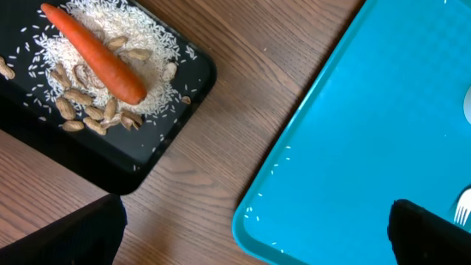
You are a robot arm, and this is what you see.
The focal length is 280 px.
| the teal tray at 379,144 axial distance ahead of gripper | 22.8 cm |
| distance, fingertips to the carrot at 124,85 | 23.5 cm |
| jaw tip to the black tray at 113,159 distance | 29.0 cm |
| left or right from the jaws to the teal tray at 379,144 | Right |
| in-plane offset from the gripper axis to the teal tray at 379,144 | 15.5 cm to the right, 12.1 cm down |
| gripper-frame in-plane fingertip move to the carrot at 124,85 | 13.4 cm to the left, 2.7 cm down |
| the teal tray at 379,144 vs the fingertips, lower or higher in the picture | Higher |
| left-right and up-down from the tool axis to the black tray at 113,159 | 17.2 cm to the left, 12.3 cm down |
